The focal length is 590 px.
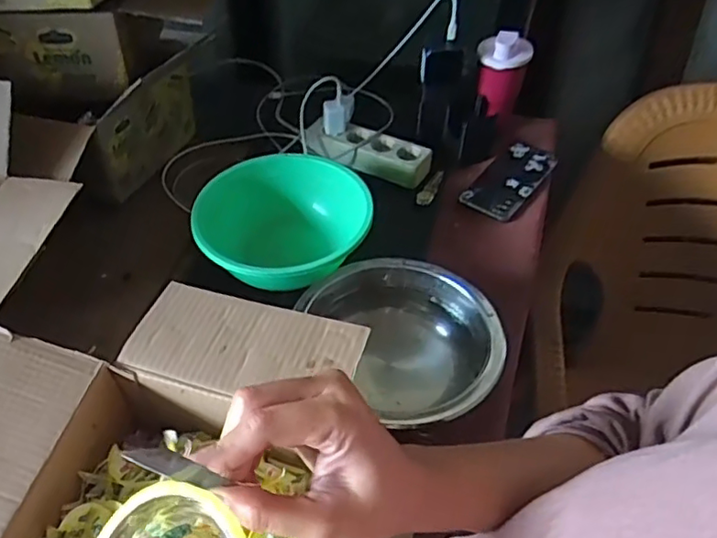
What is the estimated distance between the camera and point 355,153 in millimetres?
952

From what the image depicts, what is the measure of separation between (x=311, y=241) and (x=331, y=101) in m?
0.242

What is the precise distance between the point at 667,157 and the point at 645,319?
0.991ft

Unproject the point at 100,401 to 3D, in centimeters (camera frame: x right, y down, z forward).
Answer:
(-24.9, 12.7, 52.8)

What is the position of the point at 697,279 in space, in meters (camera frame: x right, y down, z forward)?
(0.610, 0.030, 1.240)

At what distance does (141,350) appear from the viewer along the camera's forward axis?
566 mm

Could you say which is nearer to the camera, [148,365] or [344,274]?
[148,365]

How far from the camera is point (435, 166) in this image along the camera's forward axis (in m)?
0.979

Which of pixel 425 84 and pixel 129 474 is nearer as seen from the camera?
pixel 129 474

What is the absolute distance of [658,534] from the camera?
0.750 feet

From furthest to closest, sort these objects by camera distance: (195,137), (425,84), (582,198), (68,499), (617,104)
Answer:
1. (617,104)
2. (582,198)
3. (195,137)
4. (425,84)
5. (68,499)

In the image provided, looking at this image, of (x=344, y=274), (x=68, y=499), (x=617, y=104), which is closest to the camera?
(x=68, y=499)

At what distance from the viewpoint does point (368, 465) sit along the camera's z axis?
24.6cm

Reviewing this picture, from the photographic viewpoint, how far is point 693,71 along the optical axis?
5.218 feet

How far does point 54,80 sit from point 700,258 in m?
1.153

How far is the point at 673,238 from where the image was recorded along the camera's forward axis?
48.06 inches

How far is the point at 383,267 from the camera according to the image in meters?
0.742

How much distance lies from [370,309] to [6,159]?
507mm

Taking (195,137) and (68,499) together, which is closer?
(68,499)

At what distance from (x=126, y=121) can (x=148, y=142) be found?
0.175 ft

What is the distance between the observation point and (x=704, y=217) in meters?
1.215

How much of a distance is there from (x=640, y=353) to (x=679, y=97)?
1.516 ft

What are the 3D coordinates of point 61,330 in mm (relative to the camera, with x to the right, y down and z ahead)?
(-372, 75, 688)
